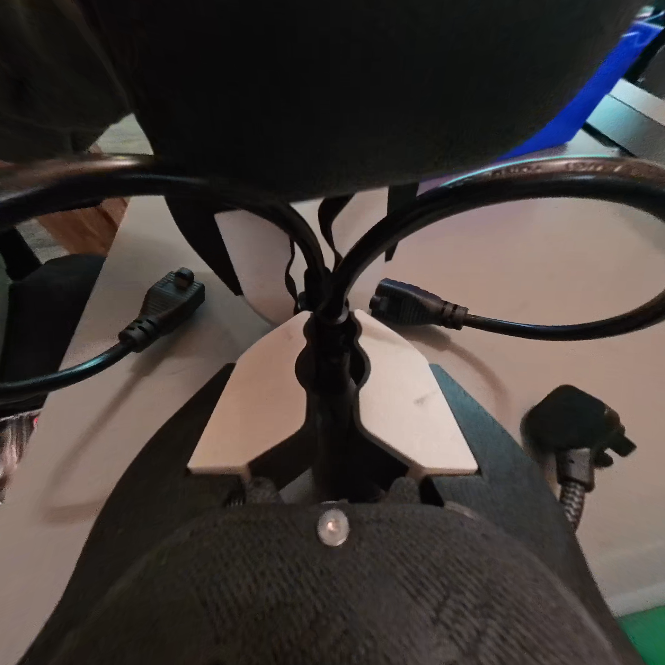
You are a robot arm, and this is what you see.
- depth reading for the spot at pixel (518, 452): 6.7cm.
- direct distance the spot at pixel (49, 573)–the spot at pixel (558, 383): 30.8cm.
- viewer distance to the spot at pixel (58, 116): 14.0cm.
- the spot at pixel (558, 383) camera distance: 18.8cm.
- the spot at pixel (8, 120) to the spot at pixel (168, 373) dist: 15.6cm.
- the spot at pixel (8, 120) z-depth: 14.4cm.
